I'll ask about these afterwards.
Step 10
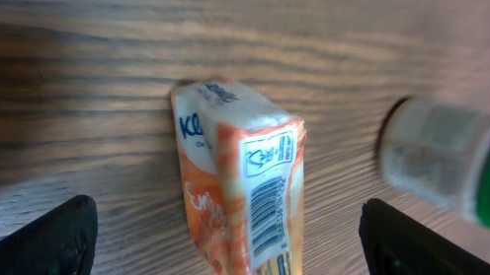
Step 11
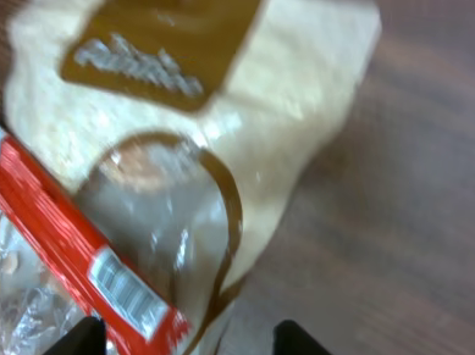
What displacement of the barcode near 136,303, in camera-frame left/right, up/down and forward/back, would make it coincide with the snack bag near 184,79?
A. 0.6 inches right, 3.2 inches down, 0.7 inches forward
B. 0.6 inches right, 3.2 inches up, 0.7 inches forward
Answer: B. 0.6 inches right, 3.2 inches up, 0.7 inches forward
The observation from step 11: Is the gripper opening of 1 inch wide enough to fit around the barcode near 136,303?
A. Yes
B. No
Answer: A. Yes
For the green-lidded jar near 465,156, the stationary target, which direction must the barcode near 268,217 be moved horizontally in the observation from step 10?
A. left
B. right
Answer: B. right
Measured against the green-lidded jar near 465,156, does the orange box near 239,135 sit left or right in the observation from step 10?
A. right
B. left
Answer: B. left
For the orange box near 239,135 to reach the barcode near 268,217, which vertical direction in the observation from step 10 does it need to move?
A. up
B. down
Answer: B. down
